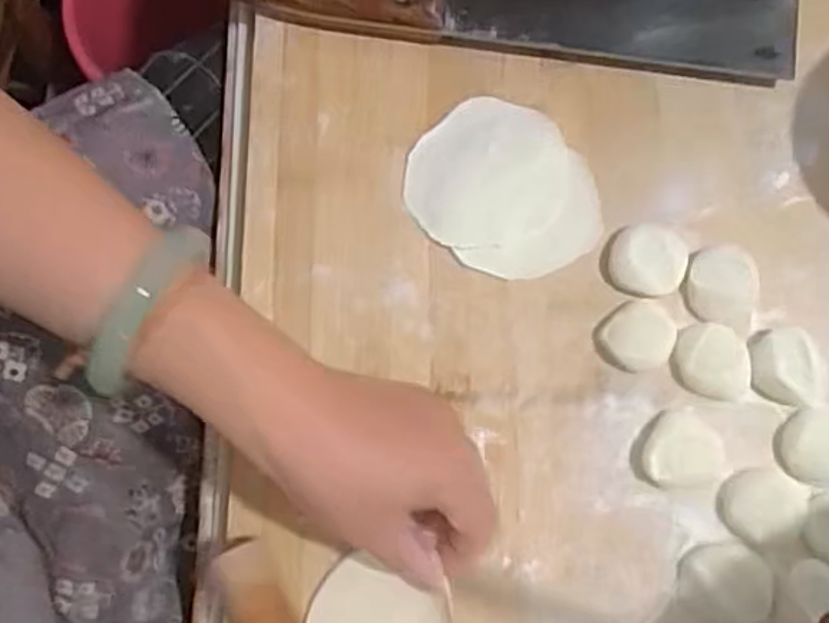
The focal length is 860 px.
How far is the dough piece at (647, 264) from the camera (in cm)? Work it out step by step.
Endpoints: (605, 260), (688, 260)
Physical size ~ 4.1 cm
Apparent size = 688 - 605 = 83 px
Depth = focal length * physical size / apparent size = 860 * 4.1 / 83 = 42.5 cm
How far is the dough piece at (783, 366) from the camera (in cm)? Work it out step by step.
Endpoints: (751, 365), (825, 366)
Physical size ~ 3.6 cm
Apparent size = sqrt((825 - 751)**2 + (366 - 365)**2) = 74 px
Depth = focal length * physical size / apparent size = 860 * 3.6 / 74 = 41.8 cm
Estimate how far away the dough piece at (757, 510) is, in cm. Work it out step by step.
Endpoints: (716, 506), (808, 506)
Physical size ~ 4.2 cm
Apparent size = 808 - 716 = 92 px
Depth = focal length * physical size / apparent size = 860 * 4.2 / 92 = 39.3 cm
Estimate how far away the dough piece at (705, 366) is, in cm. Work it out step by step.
Endpoints: (670, 361), (750, 361)
Physical size ~ 3.8 cm
Apparent size = 750 - 670 = 80 px
Depth = focal length * physical size / apparent size = 860 * 3.8 / 80 = 40.9 cm
